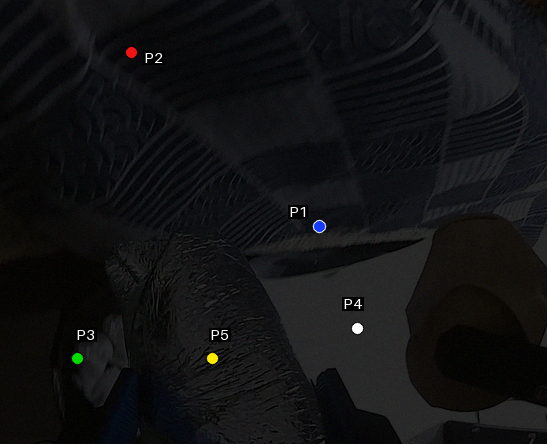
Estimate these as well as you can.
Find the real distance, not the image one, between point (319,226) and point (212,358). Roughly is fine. 35 centimeters
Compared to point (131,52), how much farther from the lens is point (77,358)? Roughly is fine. 23 centimeters
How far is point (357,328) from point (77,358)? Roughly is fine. 95 centimeters
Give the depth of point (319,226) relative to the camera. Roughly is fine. 44 centimeters
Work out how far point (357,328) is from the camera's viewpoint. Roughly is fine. 117 centimeters
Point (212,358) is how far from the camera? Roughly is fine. 10 centimeters
